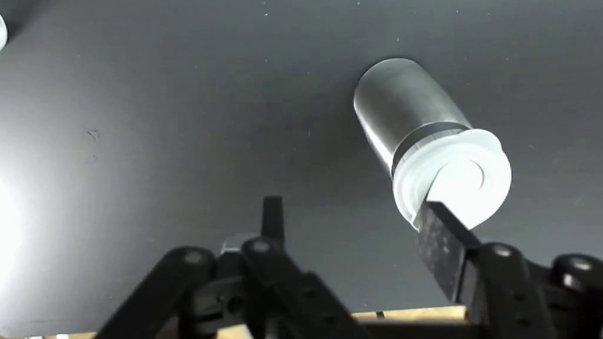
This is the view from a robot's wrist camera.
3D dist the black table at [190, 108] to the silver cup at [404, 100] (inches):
11.1
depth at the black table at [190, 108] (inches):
22.0
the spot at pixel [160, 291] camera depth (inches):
3.9
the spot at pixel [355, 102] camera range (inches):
21.5
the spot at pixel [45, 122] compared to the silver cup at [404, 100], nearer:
silver cup at [404, 100]
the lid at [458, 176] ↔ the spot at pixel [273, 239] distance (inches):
9.4
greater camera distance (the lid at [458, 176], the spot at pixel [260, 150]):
spot at pixel [260, 150]
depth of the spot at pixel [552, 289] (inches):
4.7
